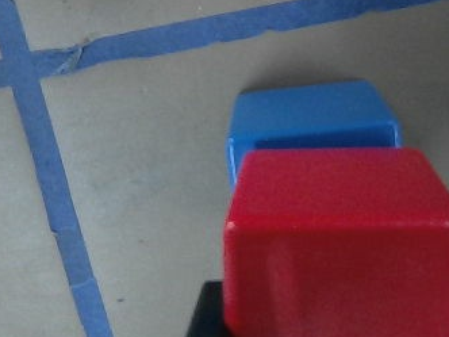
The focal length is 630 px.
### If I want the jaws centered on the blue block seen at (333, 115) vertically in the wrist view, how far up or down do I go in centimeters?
up: 4.7 centimeters

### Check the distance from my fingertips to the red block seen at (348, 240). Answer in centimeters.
~4.4 centimeters

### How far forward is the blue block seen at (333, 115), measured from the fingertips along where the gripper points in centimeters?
~3.2 centimeters

